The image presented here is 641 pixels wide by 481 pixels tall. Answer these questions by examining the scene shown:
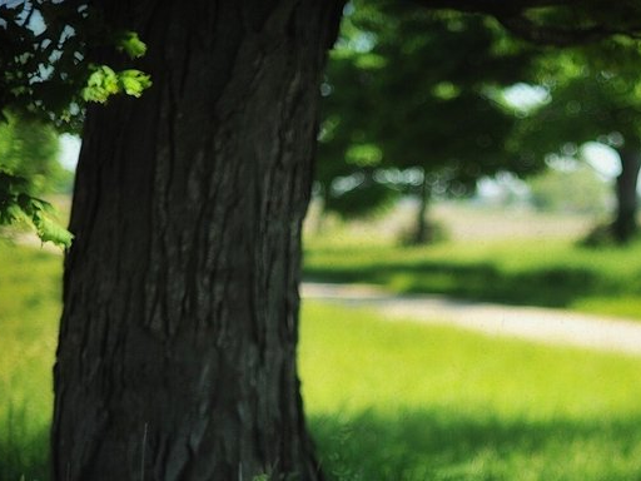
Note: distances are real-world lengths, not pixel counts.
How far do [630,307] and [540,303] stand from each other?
1.63m

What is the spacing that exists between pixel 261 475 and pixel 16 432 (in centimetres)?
212

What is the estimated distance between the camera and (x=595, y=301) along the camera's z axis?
16.0 m

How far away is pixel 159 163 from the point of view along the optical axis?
3.62 metres

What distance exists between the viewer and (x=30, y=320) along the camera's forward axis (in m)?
9.99

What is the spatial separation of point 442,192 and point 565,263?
10.9 metres

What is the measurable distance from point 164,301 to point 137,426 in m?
0.53

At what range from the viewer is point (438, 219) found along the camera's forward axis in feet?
125

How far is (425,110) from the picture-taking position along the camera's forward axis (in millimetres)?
15721

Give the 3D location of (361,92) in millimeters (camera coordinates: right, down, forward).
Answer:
(851, -3105, 19214)

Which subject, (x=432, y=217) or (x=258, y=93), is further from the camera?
(x=432, y=217)

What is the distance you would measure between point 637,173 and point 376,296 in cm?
918

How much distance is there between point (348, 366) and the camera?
29.8 ft

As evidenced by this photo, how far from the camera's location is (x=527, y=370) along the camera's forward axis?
9.06 metres

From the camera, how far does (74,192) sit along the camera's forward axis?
152 inches

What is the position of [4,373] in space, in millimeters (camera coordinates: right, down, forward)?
(-2388, 1007, 6869)

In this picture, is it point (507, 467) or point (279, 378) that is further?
point (507, 467)

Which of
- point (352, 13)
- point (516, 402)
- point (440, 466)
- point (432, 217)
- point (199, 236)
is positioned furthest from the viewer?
point (432, 217)

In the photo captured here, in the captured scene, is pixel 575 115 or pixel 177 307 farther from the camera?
pixel 575 115

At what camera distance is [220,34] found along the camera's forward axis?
3.62 metres

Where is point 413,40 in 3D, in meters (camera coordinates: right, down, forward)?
(1.60, -3.42, 15.75)

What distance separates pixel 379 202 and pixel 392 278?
16.3ft

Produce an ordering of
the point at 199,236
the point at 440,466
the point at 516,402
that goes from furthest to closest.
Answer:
1. the point at 516,402
2. the point at 440,466
3. the point at 199,236
